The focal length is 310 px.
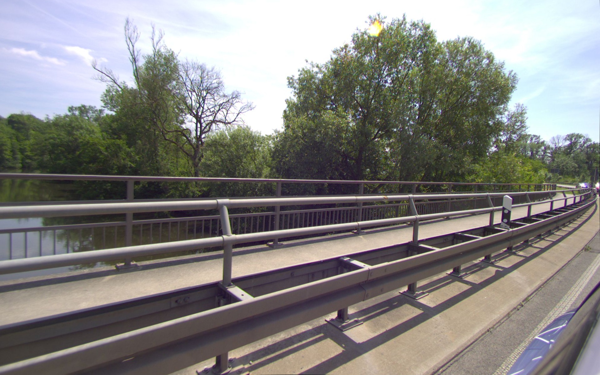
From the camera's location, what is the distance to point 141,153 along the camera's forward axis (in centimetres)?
4812

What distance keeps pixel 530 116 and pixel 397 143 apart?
7851 mm

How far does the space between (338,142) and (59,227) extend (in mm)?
14307

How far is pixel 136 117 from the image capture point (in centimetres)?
4869

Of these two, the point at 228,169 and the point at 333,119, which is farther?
the point at 228,169

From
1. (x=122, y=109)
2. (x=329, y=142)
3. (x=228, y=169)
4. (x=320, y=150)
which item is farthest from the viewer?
(x=122, y=109)

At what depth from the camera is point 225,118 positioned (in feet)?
162

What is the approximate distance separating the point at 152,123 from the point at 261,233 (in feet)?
73.0

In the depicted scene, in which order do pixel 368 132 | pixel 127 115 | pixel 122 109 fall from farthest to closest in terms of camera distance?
1. pixel 122 109
2. pixel 127 115
3. pixel 368 132

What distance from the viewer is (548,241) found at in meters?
7.65

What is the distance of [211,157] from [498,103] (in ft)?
70.2

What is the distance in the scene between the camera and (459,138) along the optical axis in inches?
895

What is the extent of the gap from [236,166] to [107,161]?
42.5 m

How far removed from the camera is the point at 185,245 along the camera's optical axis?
4656 cm

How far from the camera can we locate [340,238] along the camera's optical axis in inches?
986

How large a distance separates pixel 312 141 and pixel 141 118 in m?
39.5

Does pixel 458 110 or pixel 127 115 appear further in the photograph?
pixel 127 115

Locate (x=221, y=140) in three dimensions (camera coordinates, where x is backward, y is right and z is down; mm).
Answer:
(-27205, -6571, -3656)

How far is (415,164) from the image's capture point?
2030 cm

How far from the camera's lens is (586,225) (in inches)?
427

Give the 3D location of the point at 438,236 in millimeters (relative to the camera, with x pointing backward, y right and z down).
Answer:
(-7483, 3432, 1209)

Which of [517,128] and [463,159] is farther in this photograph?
[463,159]

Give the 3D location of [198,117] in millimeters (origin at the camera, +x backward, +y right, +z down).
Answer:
(-42452, -13363, -8706)
